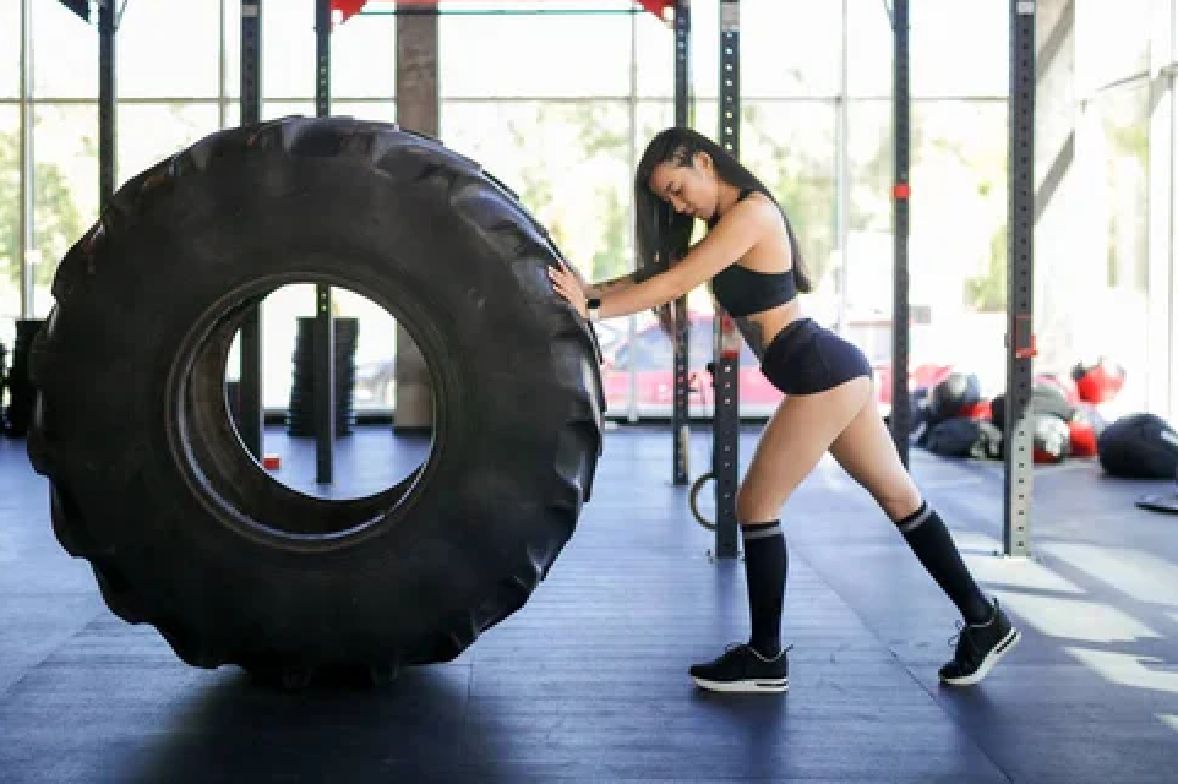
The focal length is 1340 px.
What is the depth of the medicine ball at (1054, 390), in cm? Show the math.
Opposite edges: (1031, 395), (1076, 395)
Physical span ≈ 29.2 cm
Span in pixels = 1076 - 1031 = 45 px
Depth = focal length * physical span / span in pixels = 1340 * 29.2 / 45 = 869.5 cm
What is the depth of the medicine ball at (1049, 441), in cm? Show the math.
Opposite edges: (1049, 414), (1049, 462)
Physical span ≈ 29.1 cm
Span in pixels = 462 - 414 = 48 px
Depth = focal length * physical span / span in pixels = 1340 * 29.1 / 48 = 812.4 cm
